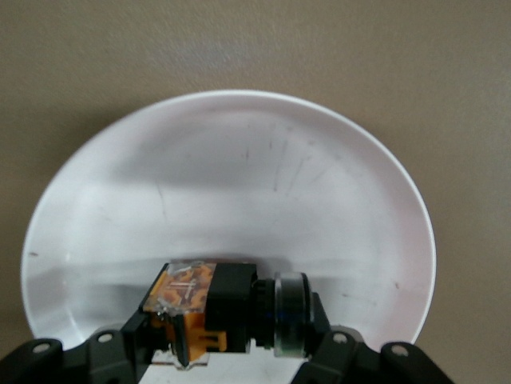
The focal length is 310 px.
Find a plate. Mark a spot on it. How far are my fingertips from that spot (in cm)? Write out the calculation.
Where the fingertips would meet: at (237, 306), depth ≈ 16.4 cm
Plate: at (267, 179), depth ≈ 14.3 cm
Forward = object depth - fingertip depth = 14.3 - 16.4 = -2.1 cm
Right of the fingertips ≈ 1.5 cm
Down from the fingertips ≈ -6.6 cm
Total distance = √(forward² + right² + down²) = √((-2.1)² + 1.5² + (-6.6)²) = 7.1 cm
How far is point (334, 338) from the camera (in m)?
0.111
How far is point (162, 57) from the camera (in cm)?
12.6
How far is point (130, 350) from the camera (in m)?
0.114
